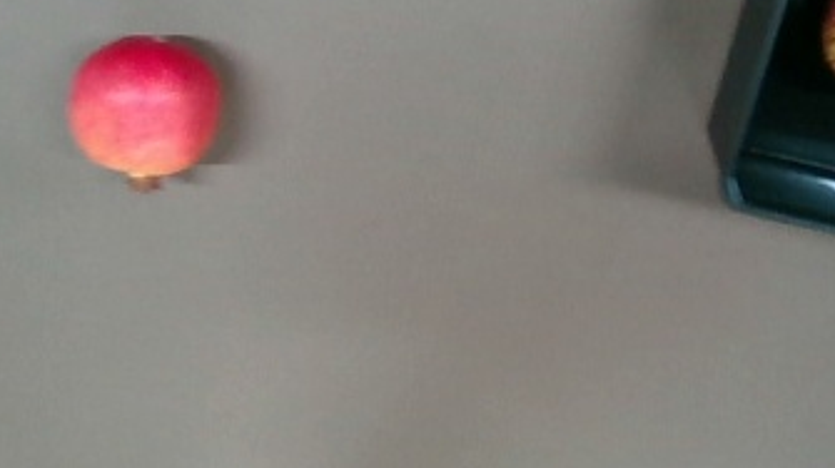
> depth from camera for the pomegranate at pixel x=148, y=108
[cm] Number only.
51.0
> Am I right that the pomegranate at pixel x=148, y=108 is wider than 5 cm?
yep
